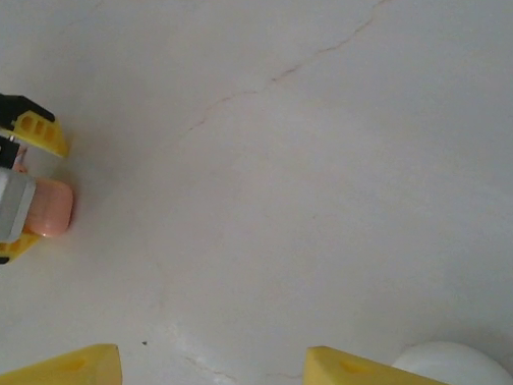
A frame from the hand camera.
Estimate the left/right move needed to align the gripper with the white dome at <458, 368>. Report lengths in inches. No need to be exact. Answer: right: 4 inches
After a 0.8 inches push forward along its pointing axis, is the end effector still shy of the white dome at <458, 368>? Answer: yep
